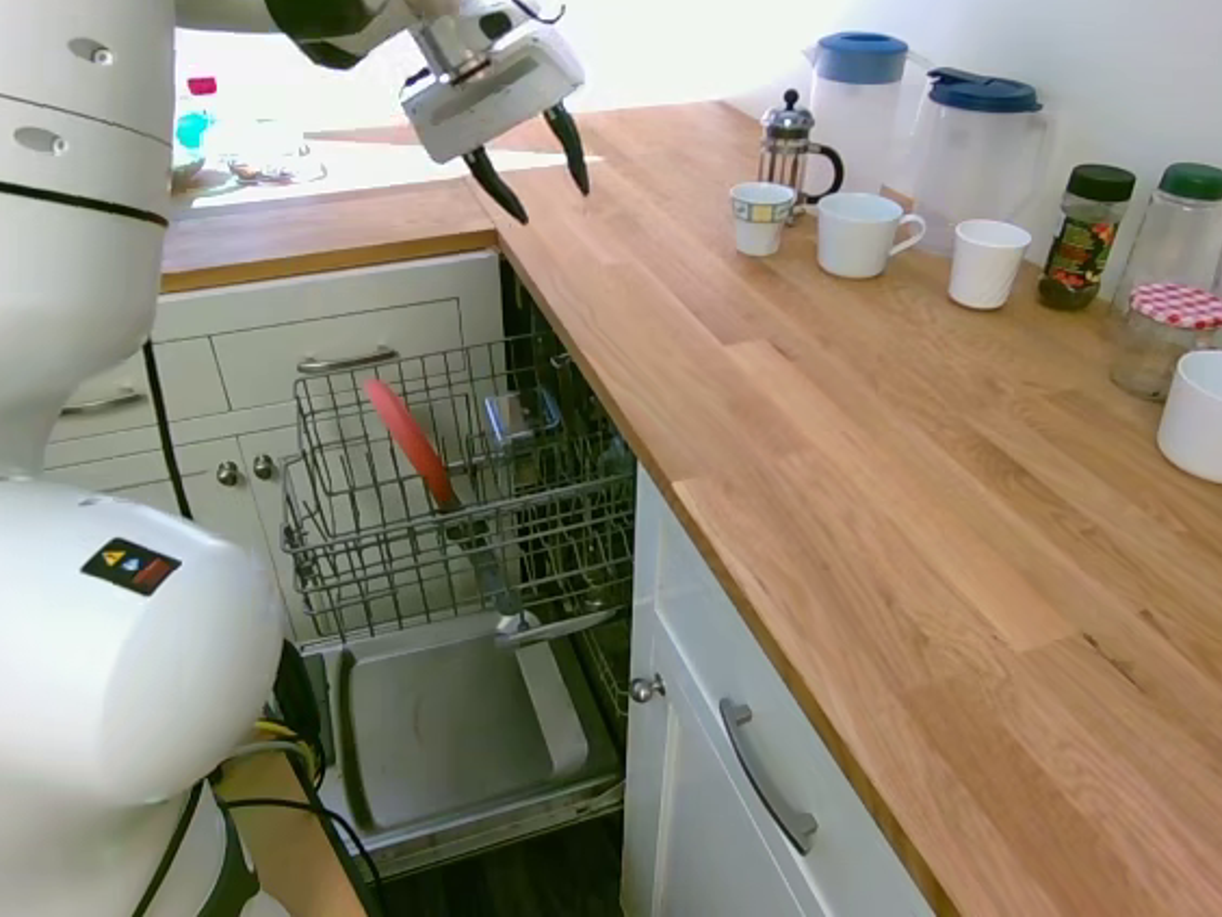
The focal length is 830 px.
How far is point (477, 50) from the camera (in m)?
0.822
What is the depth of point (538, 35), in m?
0.809
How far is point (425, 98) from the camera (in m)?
0.888
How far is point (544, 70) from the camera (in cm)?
83.2
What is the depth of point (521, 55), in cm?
83.3
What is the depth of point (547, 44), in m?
0.813
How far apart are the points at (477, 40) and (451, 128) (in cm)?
10.9
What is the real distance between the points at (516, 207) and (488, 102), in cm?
11.9
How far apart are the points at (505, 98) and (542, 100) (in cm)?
4.1
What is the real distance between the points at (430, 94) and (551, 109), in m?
0.134
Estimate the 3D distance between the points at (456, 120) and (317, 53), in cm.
18.2
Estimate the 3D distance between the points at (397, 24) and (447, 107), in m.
0.142
